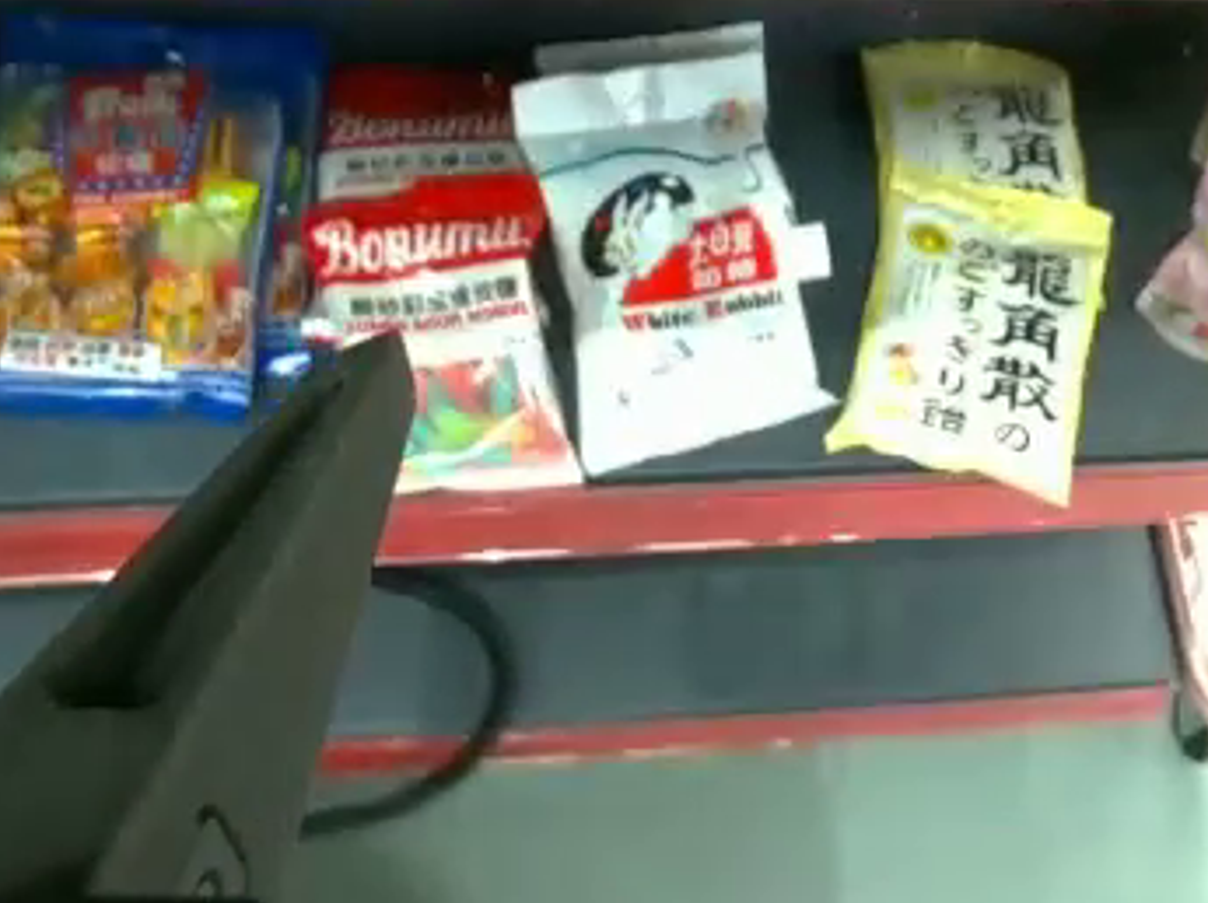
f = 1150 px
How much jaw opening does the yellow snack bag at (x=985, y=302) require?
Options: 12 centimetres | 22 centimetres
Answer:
12 centimetres
